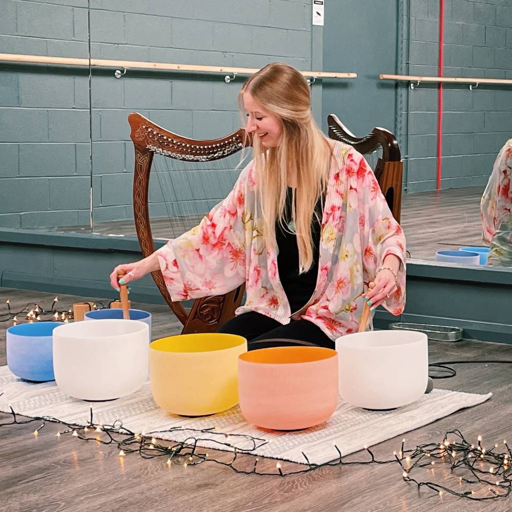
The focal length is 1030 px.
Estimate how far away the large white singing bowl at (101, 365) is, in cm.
246.7
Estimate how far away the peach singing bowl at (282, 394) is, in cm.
221.5
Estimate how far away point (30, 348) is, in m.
2.678
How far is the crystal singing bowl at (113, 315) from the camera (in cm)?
286.9
